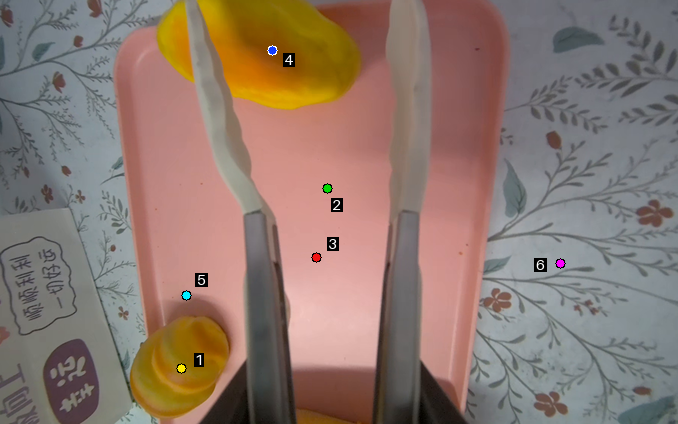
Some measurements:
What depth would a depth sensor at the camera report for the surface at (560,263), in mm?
The camera is separated from the surface at (560,263) by 157 millimeters.

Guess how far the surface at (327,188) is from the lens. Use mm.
From where the picture was taken, the surface at (327,188) is about 178 millimeters away.

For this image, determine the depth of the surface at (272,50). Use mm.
From the lens, the surface at (272,50) is about 129 millimeters away.

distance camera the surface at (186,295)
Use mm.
From the viewpoint of this photo, the surface at (186,295) is 224 millimeters away.

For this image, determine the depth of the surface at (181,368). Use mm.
The surface at (181,368) lies at roughly 191 millimeters from the camera.

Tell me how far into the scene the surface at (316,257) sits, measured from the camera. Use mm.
In this image, the depth of the surface at (316,257) is roughly 189 millimeters.

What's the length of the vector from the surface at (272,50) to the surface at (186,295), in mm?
A string stretched from the surface at (272,50) to the surface at (186,295) would measure 203 millimeters.

